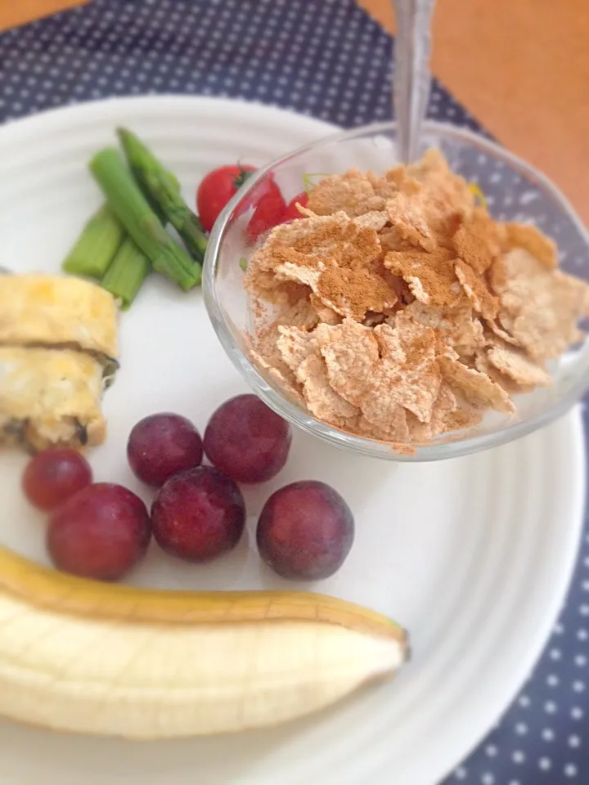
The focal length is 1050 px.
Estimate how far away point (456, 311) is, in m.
0.275
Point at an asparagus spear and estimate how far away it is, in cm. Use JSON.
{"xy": [142, 219], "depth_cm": 32.1}
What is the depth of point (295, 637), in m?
0.255
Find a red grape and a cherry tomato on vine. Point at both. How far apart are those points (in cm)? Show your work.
Red grape: pixel (305, 531), depth ~ 26.9 cm
Cherry tomato on vine: pixel (219, 191), depth ~ 32.0 cm
Offset in the image plane ~ 10.0 cm
Depth offset = 32.0 - 26.9 = 5.1 cm
Straight-line distance = sqrt(offset in the image plane**2 + depth offset**2) = sqrt(10.0**2 + 5.1**2) = 11.2 cm
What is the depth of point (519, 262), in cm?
29.0
